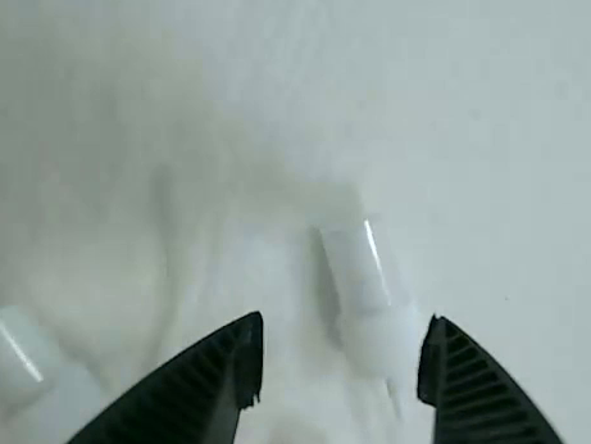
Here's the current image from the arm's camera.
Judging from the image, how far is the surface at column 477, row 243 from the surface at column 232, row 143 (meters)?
0.084 meters
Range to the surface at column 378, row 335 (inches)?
6.2 inches
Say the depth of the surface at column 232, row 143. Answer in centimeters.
16.3 centimeters
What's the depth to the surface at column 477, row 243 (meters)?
0.184 meters
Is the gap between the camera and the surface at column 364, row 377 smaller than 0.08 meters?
no
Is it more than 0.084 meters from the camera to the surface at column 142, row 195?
yes
